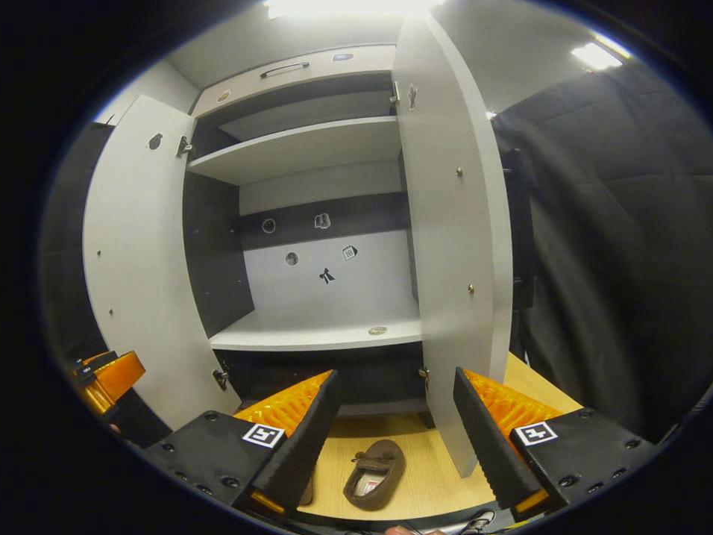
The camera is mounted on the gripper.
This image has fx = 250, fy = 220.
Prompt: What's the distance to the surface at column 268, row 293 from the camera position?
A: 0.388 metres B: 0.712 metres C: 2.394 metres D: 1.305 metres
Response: B: 0.712 metres

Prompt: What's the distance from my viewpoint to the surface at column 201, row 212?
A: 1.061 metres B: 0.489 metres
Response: B: 0.489 metres

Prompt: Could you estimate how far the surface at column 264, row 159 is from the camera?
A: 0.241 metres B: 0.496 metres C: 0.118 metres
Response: B: 0.496 metres

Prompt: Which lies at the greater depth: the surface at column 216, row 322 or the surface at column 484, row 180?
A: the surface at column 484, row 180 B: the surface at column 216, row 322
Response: B: the surface at column 216, row 322

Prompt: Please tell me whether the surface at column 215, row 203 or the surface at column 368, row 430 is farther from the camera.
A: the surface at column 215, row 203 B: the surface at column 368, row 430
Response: A: the surface at column 215, row 203

